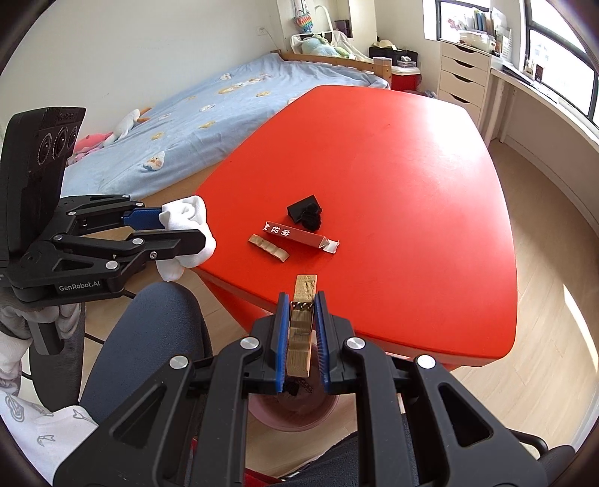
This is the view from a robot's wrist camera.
What is the depth value of the spot at pixel [301, 343] in centimetres? Just the number. Answer: 11.4
I'd like the distance from the camera to the spot at pixel [110, 284]. Report lengths in centimetres. Just the number. Answer: 8.8
Any idea how far the spot at pixel [110, 284] is from the spot at pixel [237, 111] in centimetres? Just the number. Answer: 87.5
how far away is the spot at pixel [439, 356] from the camera in this shot
Report lengths in centimetres. Just the number. Answer: 18.4
Is the spot at pixel [237, 111] nearer to the camera than the spot at pixel [465, 126], or the other way round? Answer: spot at pixel [465, 126]
